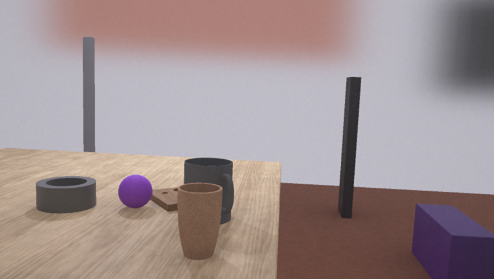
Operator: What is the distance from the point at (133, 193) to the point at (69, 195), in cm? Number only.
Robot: 12
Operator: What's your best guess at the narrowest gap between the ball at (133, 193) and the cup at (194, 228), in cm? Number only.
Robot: 21
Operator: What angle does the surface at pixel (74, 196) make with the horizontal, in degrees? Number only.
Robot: 90
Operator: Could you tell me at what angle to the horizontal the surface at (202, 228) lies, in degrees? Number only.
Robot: 85
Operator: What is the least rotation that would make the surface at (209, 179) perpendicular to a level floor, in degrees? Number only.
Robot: 0
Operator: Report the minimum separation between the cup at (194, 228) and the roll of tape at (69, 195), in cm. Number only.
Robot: 28
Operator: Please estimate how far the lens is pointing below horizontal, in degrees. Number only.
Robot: 7
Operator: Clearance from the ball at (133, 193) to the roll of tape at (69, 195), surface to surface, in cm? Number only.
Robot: 5
